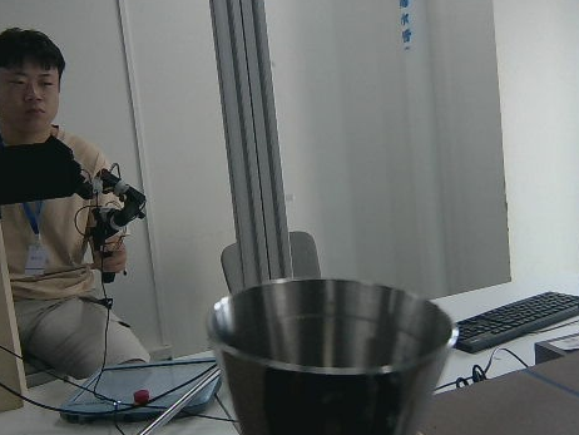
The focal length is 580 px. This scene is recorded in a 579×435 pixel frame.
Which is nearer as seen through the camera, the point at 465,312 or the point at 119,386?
the point at 119,386

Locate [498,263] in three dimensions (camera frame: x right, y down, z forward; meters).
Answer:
(0.902, 0.200, 2.547)

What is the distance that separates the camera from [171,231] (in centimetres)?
265.0

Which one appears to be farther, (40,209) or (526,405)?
(40,209)

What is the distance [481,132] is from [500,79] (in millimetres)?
233

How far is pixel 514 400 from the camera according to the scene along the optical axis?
0.813m

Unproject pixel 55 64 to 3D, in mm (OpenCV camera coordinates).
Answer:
(-611, -400, 1502)

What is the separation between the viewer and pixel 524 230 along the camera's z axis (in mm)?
2524

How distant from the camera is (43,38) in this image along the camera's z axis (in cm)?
147.4

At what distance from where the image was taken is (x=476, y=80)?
98.04 inches

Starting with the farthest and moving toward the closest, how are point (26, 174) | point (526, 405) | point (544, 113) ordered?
point (544, 113) → point (26, 174) → point (526, 405)

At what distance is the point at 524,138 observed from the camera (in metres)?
2.484

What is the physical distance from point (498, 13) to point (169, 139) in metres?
1.490

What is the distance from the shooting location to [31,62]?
1450 millimetres

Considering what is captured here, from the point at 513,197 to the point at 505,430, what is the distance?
190.2 centimetres

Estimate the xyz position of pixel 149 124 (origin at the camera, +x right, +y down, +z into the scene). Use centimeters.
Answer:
(-62.3, -41.4, 257.8)

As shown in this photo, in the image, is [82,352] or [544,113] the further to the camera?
[544,113]

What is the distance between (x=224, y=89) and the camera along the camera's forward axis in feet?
2.252

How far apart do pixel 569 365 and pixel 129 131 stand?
2.085 m

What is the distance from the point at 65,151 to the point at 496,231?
6.249 ft

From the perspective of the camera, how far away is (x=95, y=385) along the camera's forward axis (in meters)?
1.212

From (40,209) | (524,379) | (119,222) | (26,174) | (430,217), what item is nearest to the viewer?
(524,379)

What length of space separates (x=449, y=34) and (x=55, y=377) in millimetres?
2089
